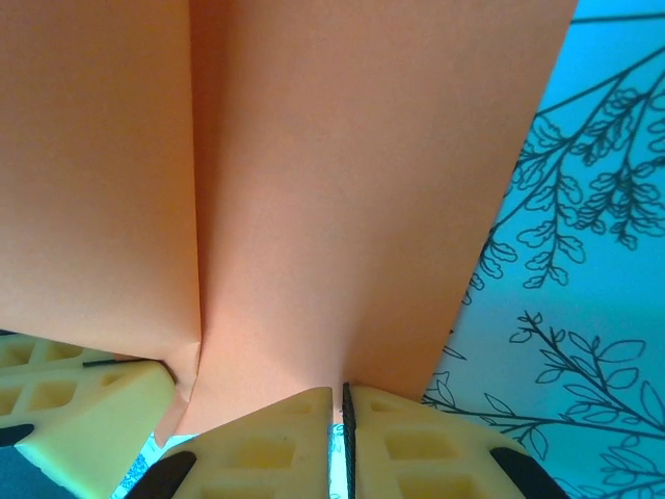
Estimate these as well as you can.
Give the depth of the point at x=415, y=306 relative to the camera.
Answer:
3.1 inches
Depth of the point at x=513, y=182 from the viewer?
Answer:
2.4 inches
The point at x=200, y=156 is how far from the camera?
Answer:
3.5 inches
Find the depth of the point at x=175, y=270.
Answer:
3.8 inches
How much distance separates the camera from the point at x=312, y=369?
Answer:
3.8 inches
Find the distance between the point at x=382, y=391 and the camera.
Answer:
3.4 inches
